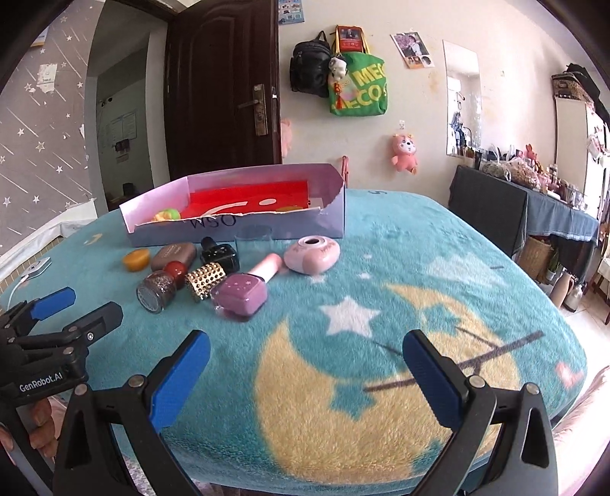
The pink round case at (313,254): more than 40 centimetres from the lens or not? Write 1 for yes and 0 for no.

0

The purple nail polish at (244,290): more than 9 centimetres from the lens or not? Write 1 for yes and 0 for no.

1

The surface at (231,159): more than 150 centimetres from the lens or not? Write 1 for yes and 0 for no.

0

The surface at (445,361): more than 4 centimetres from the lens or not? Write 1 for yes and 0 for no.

1

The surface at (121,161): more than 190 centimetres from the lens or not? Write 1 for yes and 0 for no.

1

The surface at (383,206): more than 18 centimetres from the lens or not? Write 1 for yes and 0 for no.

1

